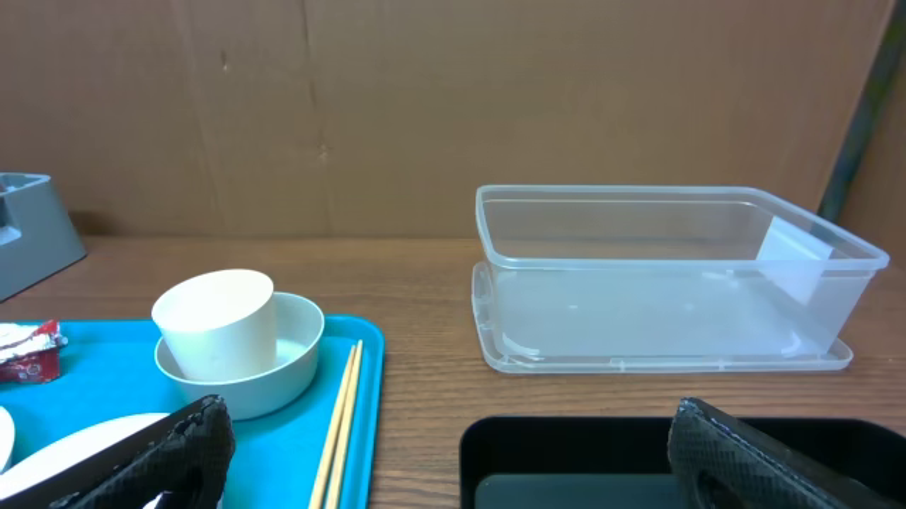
1. how much do we shift the wrist sideways to center the fingers on the small white bowl @ (256, 395)
I need it in centimetres. No need to be exact. Return JSON. Count right as positive.
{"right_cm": -14}
2. how far till the fingertips are even with the white cup
I need it in centimetres. No need to be exact. Return JSON.
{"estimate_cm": 19}
3. How far left or right of the fingertips is the white cup (centimetres)? No need to be exact. Return JSON. Use signs: + is right.
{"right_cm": -16}
4. How far should the end effector advance along its axis to be level with the small white bowl @ (256, 395) (centimetres)? No need to be exact. Return JSON.
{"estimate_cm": 18}
